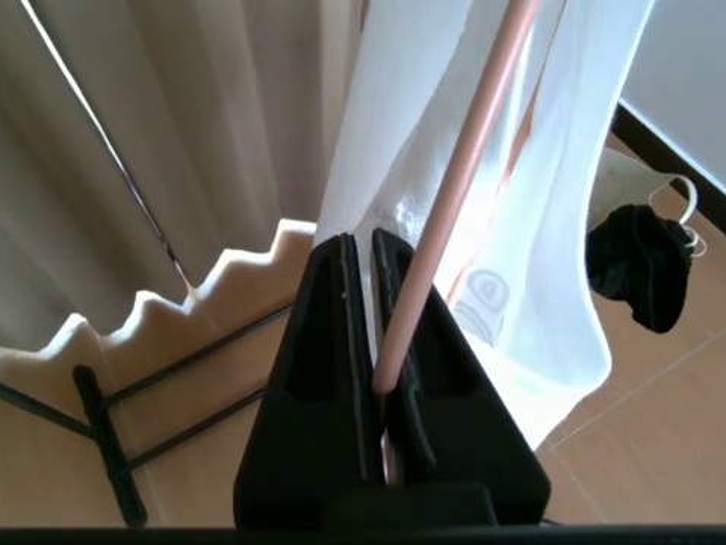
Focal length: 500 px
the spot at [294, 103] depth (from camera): 92.5 cm
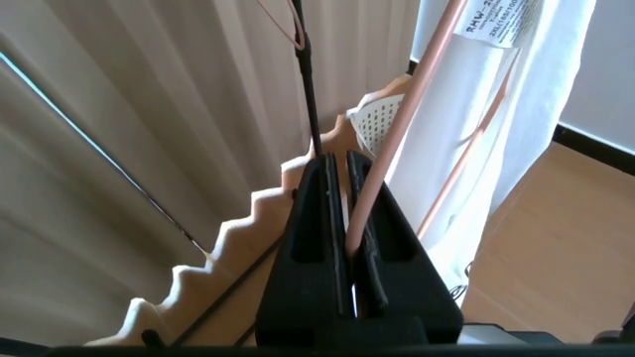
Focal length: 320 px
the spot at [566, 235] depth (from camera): 112.7 cm
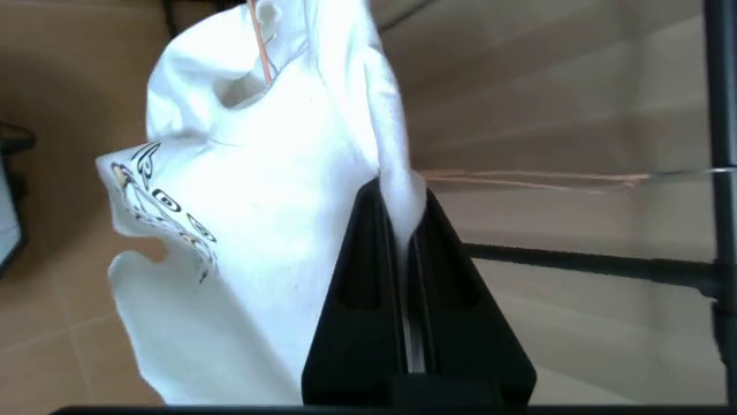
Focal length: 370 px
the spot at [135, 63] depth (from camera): 99.8 cm
